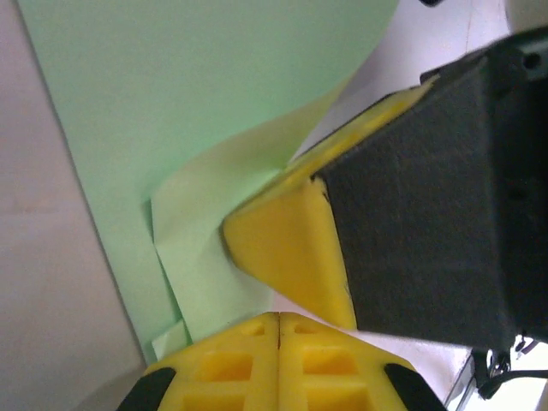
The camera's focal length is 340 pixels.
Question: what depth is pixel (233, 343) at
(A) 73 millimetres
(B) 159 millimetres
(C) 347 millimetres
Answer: A

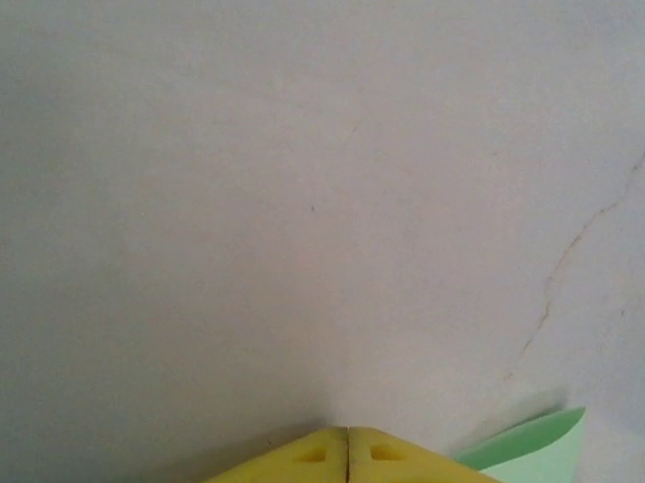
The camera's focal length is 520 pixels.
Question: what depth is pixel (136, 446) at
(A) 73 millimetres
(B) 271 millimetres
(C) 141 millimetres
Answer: A

